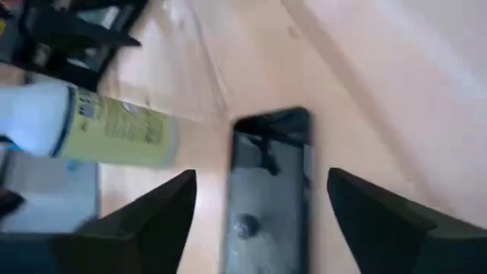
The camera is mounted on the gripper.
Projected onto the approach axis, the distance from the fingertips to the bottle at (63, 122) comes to 9 centimetres.
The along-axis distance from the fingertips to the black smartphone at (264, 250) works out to 4 centimetres.
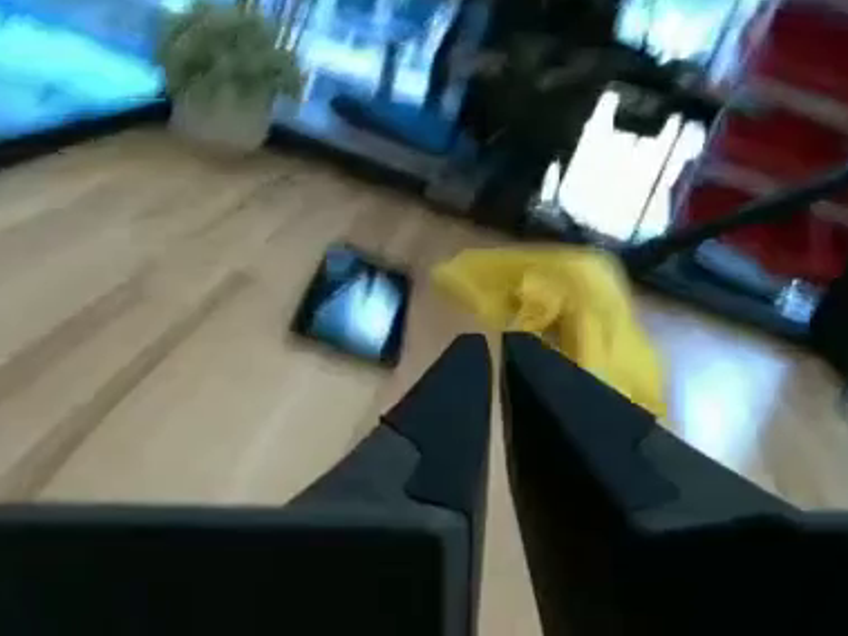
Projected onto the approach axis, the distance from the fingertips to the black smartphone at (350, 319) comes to 38 centimetres.
